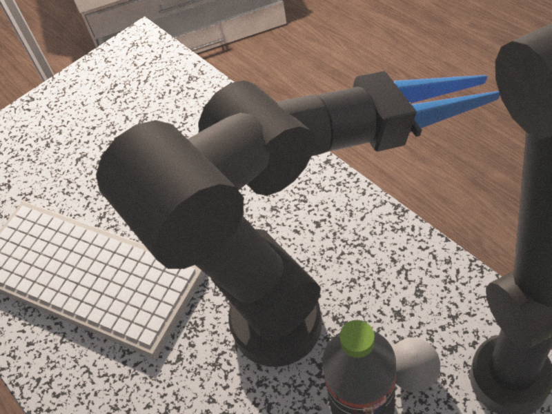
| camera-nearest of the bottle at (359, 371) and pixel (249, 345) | bottle at (359, 371) |
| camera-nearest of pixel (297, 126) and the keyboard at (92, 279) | pixel (297, 126) |
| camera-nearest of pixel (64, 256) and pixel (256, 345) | pixel (256, 345) |
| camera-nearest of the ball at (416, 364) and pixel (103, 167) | pixel (103, 167) |
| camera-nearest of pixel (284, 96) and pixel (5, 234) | pixel (5, 234) |
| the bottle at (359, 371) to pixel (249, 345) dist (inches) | 7.6 |
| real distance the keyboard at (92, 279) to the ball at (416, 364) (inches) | 16.4 |
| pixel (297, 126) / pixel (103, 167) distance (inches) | 7.9 |
